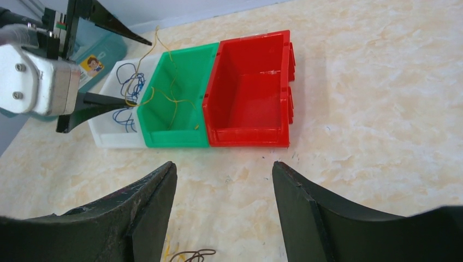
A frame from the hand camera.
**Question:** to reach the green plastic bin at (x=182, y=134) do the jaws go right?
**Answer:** No

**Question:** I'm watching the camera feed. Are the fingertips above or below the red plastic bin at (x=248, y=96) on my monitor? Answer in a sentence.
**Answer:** The fingertips appear below the red plastic bin at (x=248, y=96) in the photo.

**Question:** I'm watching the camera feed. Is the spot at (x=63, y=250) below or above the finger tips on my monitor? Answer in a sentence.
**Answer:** The spot at (x=63, y=250) appears below the finger tips in the frame.

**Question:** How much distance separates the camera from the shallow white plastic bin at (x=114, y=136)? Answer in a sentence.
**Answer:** The z-distance from the camera to the shallow white plastic bin at (x=114, y=136) is 42.9 centimeters.

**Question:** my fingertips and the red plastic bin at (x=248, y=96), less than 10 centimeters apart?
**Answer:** No

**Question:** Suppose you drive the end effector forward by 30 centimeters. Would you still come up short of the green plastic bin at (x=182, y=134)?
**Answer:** No

